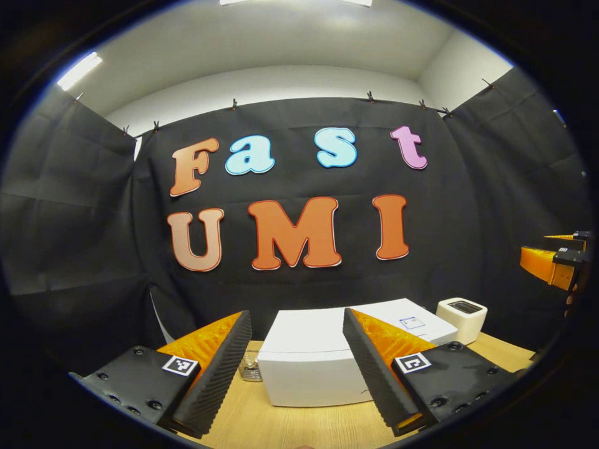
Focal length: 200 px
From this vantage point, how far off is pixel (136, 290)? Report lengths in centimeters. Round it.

67

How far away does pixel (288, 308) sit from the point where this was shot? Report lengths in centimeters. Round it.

76

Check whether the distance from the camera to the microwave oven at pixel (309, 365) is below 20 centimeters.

No.

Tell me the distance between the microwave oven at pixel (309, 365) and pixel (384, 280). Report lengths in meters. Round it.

0.60

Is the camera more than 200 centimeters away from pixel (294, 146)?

No.

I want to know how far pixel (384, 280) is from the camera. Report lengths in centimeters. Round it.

76

